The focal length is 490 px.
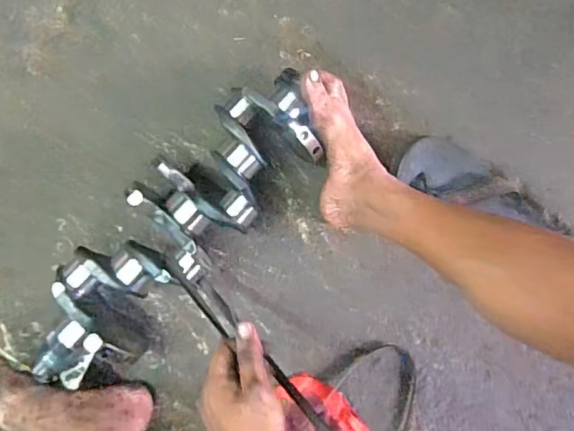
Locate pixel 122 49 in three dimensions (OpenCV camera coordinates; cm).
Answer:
(-27.6, -28.2, 80.5)

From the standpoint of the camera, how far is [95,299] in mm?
708

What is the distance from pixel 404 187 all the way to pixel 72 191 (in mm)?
510

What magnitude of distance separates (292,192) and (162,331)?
27.2 cm

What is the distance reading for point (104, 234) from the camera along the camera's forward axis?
0.766 meters

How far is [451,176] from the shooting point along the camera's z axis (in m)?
0.733

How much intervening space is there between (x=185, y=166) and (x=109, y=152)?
13.0 cm

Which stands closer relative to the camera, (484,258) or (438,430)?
(484,258)

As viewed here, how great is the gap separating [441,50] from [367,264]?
0.370 metres

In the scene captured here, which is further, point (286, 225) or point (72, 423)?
point (286, 225)

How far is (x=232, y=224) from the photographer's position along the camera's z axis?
2.190 ft

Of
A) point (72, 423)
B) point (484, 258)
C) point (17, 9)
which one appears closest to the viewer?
point (484, 258)

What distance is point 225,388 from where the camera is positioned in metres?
0.448

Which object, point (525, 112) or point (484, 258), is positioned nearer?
point (484, 258)

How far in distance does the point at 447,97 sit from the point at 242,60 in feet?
1.121

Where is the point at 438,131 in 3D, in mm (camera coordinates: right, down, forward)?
(244, -138, 769)

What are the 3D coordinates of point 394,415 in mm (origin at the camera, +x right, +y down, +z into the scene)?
(152, 270, 725)

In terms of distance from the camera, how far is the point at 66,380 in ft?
2.232

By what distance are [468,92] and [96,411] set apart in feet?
2.296

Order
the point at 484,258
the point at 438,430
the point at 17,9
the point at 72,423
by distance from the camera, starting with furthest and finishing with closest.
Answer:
the point at 17,9
the point at 438,430
the point at 72,423
the point at 484,258

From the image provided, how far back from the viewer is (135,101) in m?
0.799

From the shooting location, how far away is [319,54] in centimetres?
77.5

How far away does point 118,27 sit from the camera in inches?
31.83
